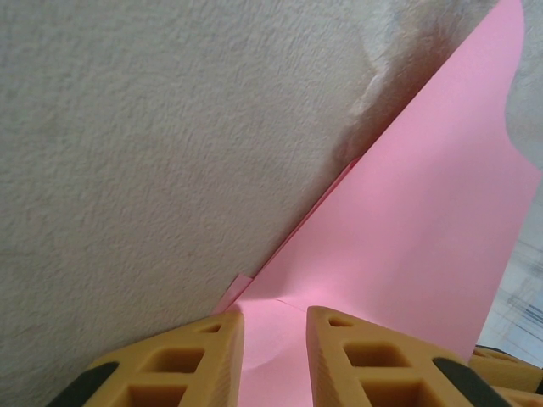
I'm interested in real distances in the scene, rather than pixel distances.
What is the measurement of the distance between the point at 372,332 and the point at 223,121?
0.183 feet

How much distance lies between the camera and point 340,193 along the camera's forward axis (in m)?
0.10

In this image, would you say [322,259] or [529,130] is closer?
[322,259]

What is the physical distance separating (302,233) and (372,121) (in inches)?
1.43

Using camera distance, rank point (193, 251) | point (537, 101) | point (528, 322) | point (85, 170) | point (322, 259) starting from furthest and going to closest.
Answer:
point (528, 322) > point (537, 101) > point (322, 259) > point (193, 251) > point (85, 170)

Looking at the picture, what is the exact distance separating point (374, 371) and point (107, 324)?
2.11 inches

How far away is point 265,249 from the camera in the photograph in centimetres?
8.7

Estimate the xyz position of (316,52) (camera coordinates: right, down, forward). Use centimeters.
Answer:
(1.0, -3.1, 6.9)

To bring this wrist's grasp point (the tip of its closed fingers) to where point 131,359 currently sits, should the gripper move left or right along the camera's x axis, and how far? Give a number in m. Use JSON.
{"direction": "left", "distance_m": 0.028}

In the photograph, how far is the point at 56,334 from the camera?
62 mm

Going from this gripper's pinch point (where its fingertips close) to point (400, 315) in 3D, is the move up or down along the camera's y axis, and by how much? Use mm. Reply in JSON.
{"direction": "down", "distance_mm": 19}

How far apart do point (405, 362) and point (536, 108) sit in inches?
6.43

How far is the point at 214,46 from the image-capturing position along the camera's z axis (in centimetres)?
5.6

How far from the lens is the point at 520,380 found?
0.12 meters

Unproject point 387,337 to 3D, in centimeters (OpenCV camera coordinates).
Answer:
(2.6, 3.0, 7.1)

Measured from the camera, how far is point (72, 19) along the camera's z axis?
0.04 meters

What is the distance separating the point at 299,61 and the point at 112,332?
6.9cm

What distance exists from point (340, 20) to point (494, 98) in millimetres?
94

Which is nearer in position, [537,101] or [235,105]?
[235,105]

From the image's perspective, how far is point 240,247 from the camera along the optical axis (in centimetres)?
8.1

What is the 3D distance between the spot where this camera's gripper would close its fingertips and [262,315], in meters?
0.004

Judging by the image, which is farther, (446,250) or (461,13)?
(446,250)

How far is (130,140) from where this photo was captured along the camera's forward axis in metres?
0.06

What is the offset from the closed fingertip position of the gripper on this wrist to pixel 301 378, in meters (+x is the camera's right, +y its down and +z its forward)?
(0.012, 0.031, 0.027)

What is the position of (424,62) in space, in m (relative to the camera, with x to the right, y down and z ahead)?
(0.044, -0.039, 0.092)

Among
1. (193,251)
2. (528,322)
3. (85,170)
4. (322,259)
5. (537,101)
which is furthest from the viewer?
(528,322)

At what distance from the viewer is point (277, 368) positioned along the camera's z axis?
0.363 feet
